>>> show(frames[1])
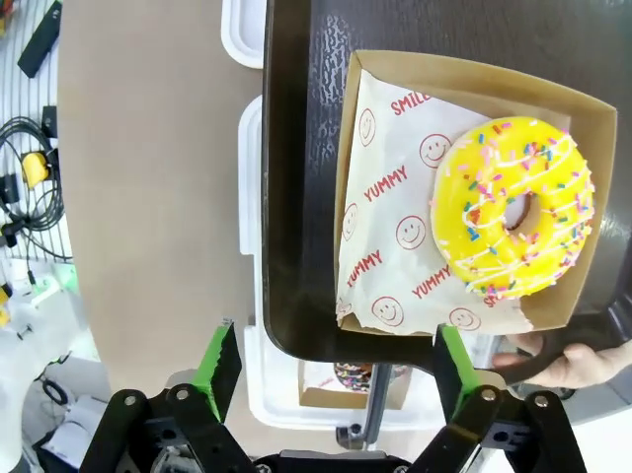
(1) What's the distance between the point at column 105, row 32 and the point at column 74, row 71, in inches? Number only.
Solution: 2.7
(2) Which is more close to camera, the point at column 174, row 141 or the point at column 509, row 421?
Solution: point at column 509, row 421
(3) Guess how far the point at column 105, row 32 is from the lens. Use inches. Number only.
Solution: 13.3
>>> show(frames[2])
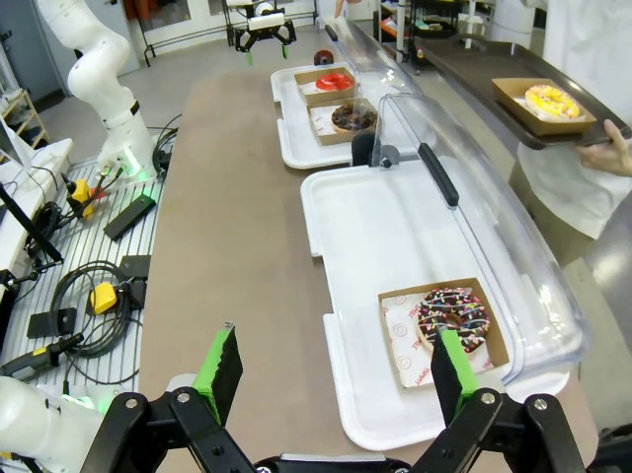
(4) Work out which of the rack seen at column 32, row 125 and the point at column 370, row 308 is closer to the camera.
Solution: point at column 370, row 308
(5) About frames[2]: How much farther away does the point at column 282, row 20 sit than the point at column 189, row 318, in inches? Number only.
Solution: 8.0
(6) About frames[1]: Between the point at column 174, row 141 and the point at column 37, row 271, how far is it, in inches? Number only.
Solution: 19.5
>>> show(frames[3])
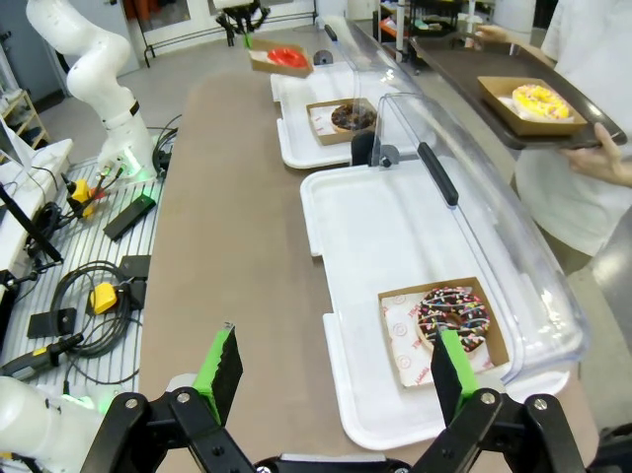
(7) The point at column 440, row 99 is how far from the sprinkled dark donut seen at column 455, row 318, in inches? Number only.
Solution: 97.4
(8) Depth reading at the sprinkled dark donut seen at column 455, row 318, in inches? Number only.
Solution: 16.5
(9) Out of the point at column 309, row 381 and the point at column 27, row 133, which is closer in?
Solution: point at column 309, row 381
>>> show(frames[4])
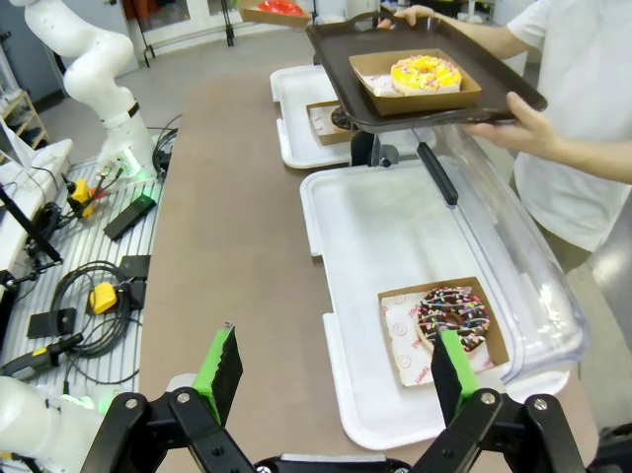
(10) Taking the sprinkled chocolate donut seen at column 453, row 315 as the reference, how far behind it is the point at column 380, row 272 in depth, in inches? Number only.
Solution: 3.5
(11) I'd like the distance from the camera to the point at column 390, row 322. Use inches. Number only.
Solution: 18.1
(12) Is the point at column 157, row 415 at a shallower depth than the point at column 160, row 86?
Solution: yes
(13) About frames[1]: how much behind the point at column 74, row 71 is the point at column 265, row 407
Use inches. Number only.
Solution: 5.5
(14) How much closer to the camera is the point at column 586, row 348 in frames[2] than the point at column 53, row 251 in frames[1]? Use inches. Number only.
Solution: 13.1
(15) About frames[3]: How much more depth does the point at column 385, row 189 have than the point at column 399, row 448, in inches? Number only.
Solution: 10.1
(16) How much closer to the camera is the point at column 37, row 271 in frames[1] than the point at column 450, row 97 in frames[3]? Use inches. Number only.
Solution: 74.7
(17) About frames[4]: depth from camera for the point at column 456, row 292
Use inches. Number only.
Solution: 17.4
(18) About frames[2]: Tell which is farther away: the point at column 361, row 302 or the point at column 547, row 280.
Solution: point at column 361, row 302
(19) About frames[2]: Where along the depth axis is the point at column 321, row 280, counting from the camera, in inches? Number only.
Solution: 20.4
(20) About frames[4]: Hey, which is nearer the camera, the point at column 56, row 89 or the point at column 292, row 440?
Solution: point at column 292, row 440
